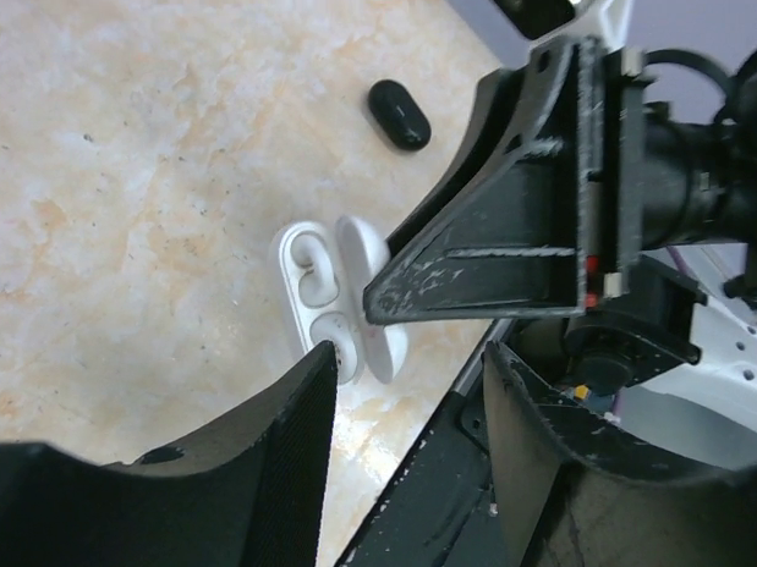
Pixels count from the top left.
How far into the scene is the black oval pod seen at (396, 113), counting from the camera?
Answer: 443 mm
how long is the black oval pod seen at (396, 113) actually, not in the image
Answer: 67 mm
